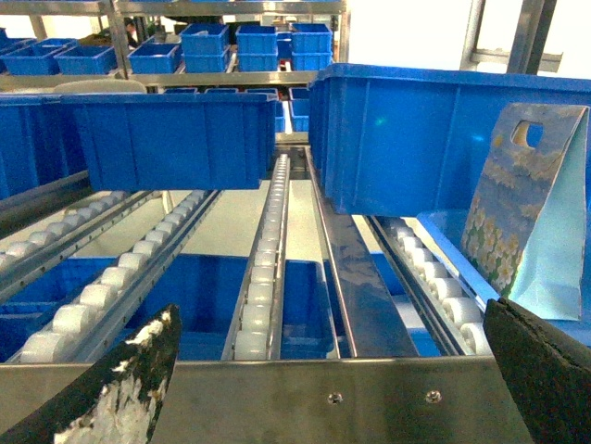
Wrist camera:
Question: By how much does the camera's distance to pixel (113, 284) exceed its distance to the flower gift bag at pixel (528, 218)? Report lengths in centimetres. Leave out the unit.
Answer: 10.6

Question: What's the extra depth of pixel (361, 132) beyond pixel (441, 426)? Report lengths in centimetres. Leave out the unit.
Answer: 22.1

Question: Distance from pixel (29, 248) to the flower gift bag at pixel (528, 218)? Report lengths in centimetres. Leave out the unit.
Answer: 53.4

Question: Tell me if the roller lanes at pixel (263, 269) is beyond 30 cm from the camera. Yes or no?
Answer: Yes

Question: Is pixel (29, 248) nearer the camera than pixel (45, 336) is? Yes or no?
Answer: No

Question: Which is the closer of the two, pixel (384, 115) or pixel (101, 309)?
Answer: pixel (101, 309)

